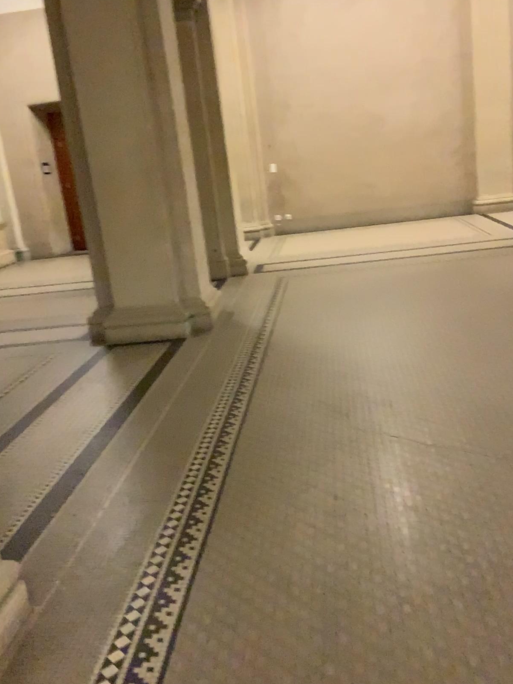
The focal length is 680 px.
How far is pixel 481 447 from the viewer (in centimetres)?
307

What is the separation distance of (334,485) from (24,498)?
55.0 inches

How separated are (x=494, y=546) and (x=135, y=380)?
112 inches

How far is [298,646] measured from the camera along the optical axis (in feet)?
6.57

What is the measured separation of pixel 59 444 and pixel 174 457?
2.39 ft

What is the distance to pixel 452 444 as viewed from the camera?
10.3 ft

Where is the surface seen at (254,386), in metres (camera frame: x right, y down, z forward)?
(-0.01, 0.28, 4.24)

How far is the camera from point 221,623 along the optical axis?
215 centimetres

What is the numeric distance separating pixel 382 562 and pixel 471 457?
87 centimetres

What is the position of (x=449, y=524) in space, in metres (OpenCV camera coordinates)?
(0.71, 0.67, 2.50)

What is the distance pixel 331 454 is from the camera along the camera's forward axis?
10.5ft

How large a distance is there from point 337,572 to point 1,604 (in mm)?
1070

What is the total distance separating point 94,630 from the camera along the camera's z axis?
2.19 meters

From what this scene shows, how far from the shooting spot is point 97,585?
7.93ft

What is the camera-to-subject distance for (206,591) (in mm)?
2324

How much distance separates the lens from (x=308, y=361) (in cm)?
459

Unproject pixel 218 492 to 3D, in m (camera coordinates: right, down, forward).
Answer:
(-0.16, 0.66, 2.99)
